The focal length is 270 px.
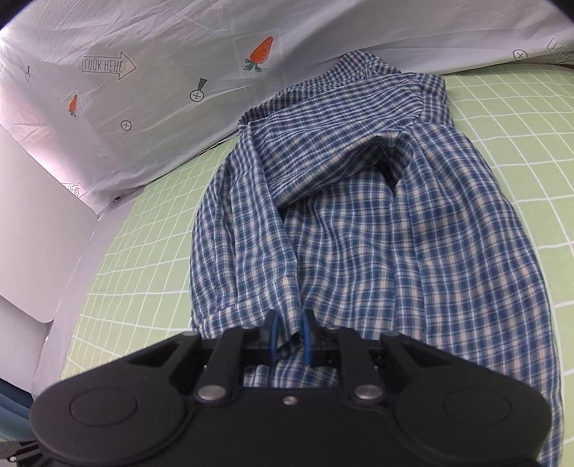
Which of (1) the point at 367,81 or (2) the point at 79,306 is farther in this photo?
(2) the point at 79,306

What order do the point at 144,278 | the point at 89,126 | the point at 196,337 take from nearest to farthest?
the point at 196,337 → the point at 144,278 → the point at 89,126

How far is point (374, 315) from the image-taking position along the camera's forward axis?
15.9 centimetres

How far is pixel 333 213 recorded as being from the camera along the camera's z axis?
0.698ft

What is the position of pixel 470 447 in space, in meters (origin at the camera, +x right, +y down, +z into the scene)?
(0.034, 0.038, 0.032)

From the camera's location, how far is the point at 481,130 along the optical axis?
0.712 feet

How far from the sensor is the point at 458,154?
0.159 meters

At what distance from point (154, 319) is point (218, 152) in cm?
32.6

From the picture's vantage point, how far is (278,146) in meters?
0.267

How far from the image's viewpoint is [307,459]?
0.037 meters

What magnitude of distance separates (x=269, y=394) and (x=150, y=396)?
29 millimetres

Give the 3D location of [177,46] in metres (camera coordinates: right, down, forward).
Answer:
(-0.197, -0.345, 0.323)

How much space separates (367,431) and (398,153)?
194mm

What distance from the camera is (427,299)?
0.150m

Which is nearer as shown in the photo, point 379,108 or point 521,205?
point 521,205

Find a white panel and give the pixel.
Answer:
[32, 223]

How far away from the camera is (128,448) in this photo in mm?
32
